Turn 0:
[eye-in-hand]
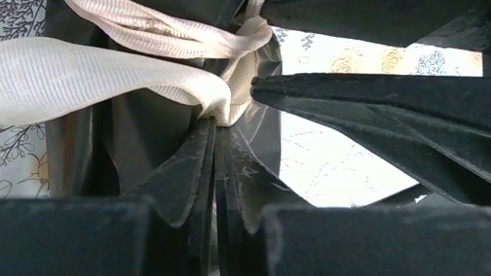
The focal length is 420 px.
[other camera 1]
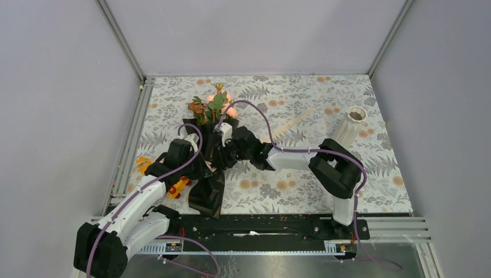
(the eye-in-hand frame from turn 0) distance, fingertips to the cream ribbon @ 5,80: 72 mm
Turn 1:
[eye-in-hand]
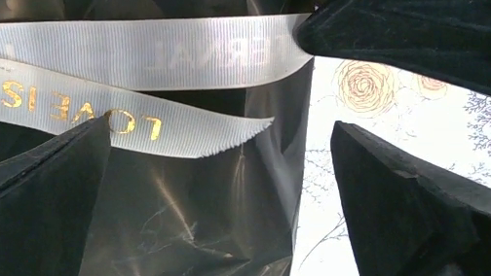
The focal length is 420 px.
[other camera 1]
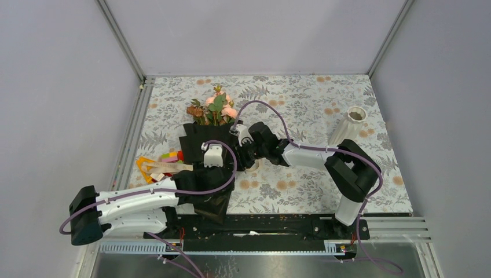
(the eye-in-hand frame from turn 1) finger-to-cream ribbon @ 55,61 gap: 62 mm
